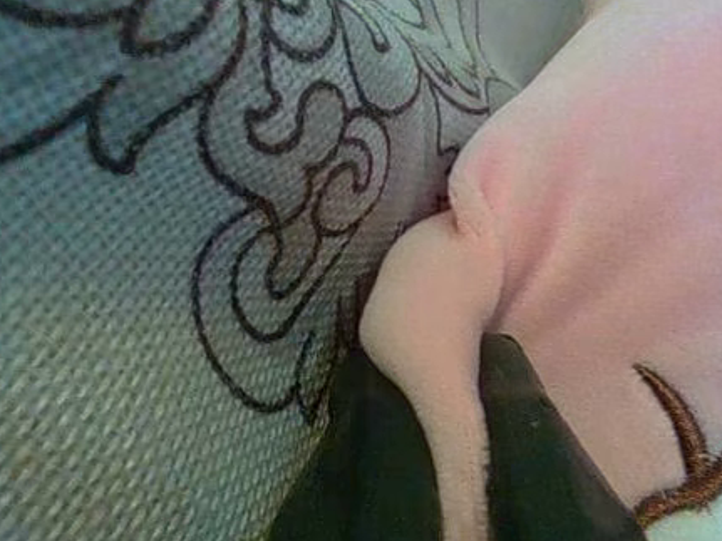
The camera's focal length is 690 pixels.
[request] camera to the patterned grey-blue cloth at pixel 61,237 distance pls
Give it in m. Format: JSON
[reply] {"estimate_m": 0.062}
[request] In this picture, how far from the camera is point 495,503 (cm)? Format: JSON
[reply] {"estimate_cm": 6.2}
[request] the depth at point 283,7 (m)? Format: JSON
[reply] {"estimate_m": 0.074}
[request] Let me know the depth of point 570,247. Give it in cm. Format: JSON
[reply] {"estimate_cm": 9.5}
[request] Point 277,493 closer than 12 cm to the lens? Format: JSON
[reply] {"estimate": true}
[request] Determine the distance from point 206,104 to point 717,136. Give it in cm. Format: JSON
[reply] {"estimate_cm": 7.2}
